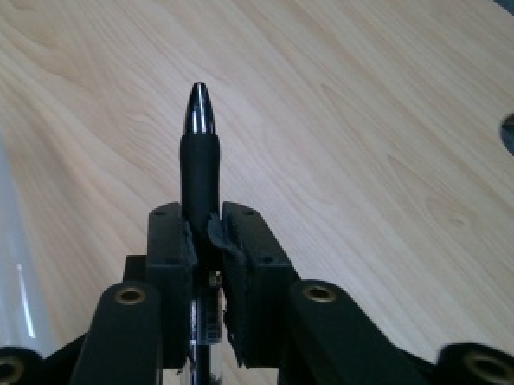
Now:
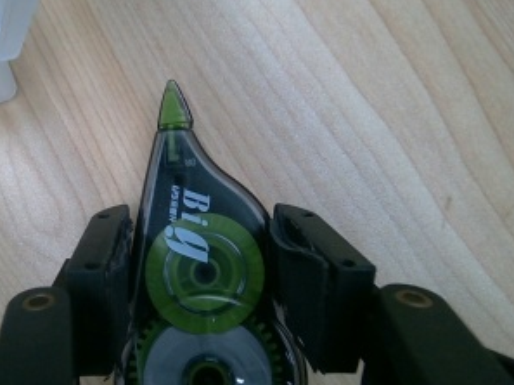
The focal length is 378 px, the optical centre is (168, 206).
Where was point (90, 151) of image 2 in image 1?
out of view
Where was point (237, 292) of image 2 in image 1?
out of view
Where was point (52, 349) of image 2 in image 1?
on the gripper
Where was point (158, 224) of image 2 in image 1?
moved
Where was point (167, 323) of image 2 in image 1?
out of view
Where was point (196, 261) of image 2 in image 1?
out of view
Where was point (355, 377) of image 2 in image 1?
on the gripper
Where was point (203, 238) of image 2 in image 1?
out of view
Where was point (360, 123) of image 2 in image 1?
out of view
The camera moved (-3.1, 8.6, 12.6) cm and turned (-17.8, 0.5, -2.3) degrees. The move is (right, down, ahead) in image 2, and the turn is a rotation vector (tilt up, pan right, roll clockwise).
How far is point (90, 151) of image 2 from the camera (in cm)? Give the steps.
In image 1: out of view, so can't triangulate
Depth by eye ≈ 11.2 cm
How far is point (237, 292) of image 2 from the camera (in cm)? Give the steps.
In image 1: out of view, so can't triangulate
Depth by eye ≈ 8.0 cm
